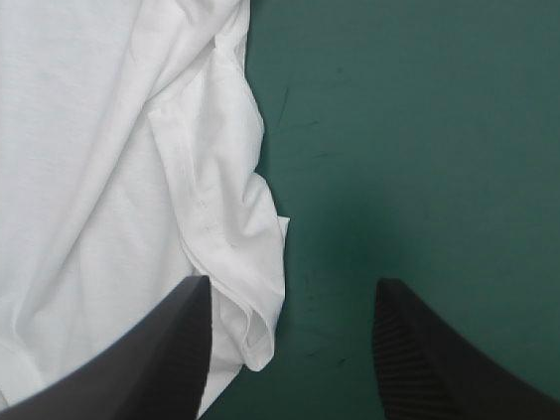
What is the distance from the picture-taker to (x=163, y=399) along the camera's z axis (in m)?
0.08

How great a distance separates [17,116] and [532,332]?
1.158 feet

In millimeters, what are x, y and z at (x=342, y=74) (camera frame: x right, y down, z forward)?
(39, -86, 306)

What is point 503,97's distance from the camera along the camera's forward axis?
29.1 cm

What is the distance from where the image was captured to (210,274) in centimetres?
29.8

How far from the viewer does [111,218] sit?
0.31 m

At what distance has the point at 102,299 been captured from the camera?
1.014ft

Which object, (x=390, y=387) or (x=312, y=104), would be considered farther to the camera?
(x=312, y=104)

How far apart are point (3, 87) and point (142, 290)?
0.17m

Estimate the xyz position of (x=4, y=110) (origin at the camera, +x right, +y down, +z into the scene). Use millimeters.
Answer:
(-186, -67, 333)

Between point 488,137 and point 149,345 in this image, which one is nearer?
point 149,345

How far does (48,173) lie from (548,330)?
325mm

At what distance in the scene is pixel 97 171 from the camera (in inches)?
12.44

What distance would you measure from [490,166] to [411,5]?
0.11m

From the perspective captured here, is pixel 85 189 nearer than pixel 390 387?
No

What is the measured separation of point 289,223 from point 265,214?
0.02m

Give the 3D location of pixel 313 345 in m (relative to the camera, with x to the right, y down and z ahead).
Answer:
(0.021, 0.084, 0.310)

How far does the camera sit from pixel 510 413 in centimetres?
6.8

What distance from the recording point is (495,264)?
0.29 metres

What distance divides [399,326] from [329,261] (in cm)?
21.0

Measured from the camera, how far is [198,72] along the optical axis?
12.17 inches
